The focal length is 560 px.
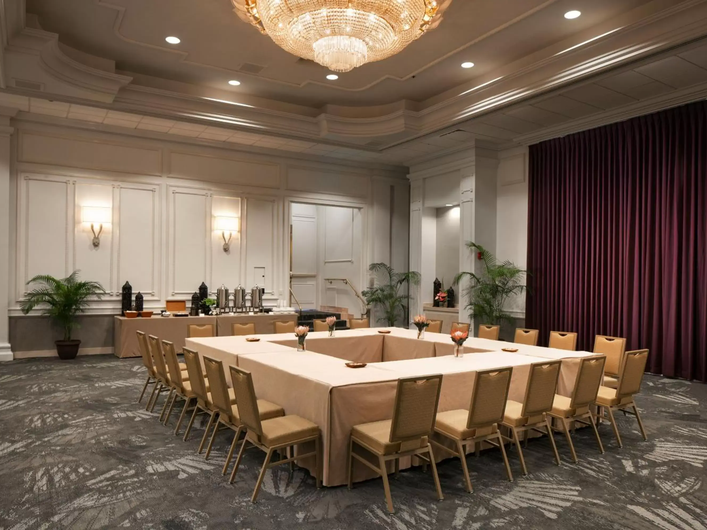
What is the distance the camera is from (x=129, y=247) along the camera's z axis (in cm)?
994

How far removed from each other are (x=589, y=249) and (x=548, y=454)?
533 centimetres

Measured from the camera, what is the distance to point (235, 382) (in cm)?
385

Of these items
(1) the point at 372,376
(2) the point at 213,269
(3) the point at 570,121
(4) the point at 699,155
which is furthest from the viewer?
(2) the point at 213,269

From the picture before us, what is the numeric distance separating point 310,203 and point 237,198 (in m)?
1.52

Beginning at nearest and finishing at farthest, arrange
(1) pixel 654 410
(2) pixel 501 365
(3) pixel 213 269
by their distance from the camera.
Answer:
(2) pixel 501 365, (1) pixel 654 410, (3) pixel 213 269

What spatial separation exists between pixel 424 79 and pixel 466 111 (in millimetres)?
838

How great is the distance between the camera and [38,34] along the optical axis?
275 inches

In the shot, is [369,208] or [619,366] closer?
[619,366]

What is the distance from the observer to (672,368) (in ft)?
25.0

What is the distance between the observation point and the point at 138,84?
28.6 ft

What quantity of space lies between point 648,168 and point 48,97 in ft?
28.5

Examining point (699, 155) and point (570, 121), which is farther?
point (570, 121)

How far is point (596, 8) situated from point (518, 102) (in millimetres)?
1949

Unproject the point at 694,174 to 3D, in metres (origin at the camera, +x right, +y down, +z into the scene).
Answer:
(4.61, -1.23, 7.48)

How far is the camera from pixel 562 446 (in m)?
4.72

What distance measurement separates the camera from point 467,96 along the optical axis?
28.1ft

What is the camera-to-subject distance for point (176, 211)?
10355mm

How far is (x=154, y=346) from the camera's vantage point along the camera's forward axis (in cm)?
574

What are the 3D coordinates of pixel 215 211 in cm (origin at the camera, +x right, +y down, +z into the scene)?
(-264, -101, 1076)

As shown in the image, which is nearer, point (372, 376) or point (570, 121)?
point (372, 376)

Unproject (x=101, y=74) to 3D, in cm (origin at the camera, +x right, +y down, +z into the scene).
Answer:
(-350, -265, 786)

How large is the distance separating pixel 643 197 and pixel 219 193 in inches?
288
